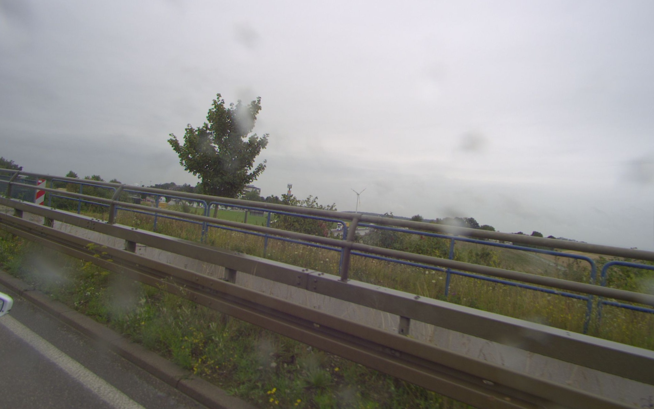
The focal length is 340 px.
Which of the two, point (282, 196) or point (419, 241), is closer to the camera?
point (419, 241)

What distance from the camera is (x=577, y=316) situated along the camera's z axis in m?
4.96

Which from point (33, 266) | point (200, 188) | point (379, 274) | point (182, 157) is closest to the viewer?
point (379, 274)

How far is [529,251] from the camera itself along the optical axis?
17.4 ft

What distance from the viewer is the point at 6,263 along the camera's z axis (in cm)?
1177

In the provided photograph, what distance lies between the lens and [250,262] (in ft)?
25.1

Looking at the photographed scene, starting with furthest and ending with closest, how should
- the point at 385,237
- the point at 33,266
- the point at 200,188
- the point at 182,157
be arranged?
1. the point at 182,157
2. the point at 200,188
3. the point at 33,266
4. the point at 385,237

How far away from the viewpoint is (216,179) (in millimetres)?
14613

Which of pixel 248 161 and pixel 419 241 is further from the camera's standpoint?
pixel 248 161

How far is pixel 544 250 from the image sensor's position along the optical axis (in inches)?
204

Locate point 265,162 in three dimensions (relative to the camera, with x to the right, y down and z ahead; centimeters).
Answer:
(-292, -230, 1562)

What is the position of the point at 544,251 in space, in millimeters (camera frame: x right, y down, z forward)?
(3349, 569, 5207)

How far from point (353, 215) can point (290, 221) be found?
29.6ft

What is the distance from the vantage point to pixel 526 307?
603 centimetres

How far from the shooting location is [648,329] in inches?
179

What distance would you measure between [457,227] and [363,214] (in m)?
0.80

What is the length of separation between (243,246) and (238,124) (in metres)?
8.84

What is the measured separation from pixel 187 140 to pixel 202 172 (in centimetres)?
143

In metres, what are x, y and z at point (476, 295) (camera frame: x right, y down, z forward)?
(2.72, 1.44, 6.17)

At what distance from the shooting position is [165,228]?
10.0 meters

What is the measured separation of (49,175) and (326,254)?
11.2 meters

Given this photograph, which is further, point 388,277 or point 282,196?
point 282,196

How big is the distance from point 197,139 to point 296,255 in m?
10.1
